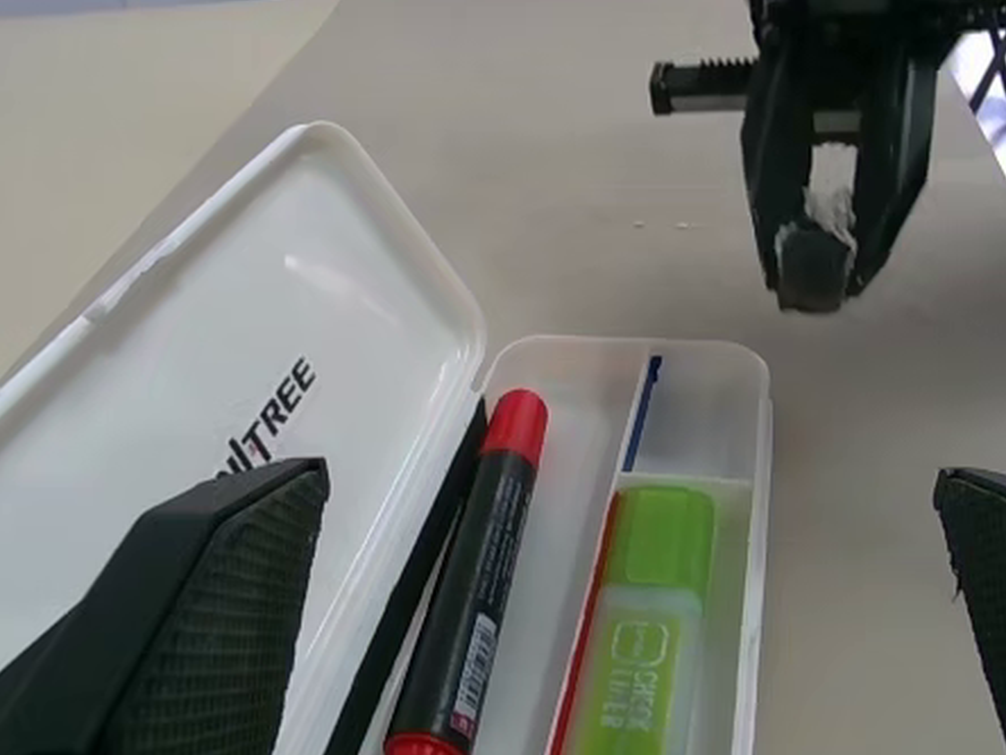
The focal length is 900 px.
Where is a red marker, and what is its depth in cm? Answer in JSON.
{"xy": [447, 681], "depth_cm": 19.4}
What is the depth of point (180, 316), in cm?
19.1
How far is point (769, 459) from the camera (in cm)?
25.3
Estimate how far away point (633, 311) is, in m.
0.32
